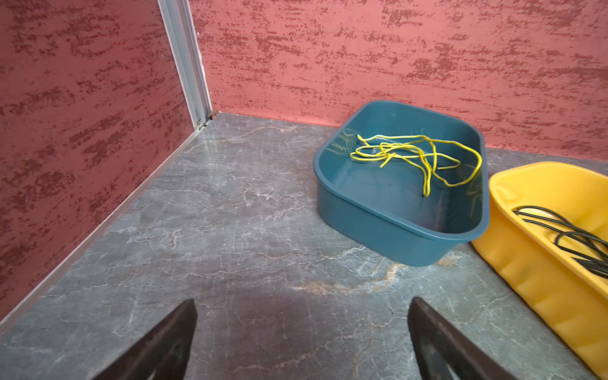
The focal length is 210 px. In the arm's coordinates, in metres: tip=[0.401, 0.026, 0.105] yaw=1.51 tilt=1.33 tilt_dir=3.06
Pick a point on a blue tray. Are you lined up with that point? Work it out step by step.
Blue tray: at (378, 211)
Going straight down, the gripper lands at: (291, 369)
Error right in the picture ≈ 0.070 m
Error up in the picture ≈ 0.087 m
Picture right, in the arm's axes = (cos(yaw), sin(yaw)) = (cos(1.51), sin(1.51)) = (0.061, 0.998)
Picture up, in the arm's axes = (-sin(yaw), cos(yaw)) = (-0.998, 0.061)
Move = error right × picture right + error up × picture up = 0.070 × (0.061, 0.998) + 0.087 × (-0.998, 0.061) = (-0.083, 0.075) m
Goal = tip + move = (0.401, 0.026) + (-0.083, 0.075) = (0.318, 0.101) m
Distance to move = √((-0.083)² + 0.075²) = 0.112 m
Lined up (within 0.02 m)? 0.112 ≥ 0.02, so no
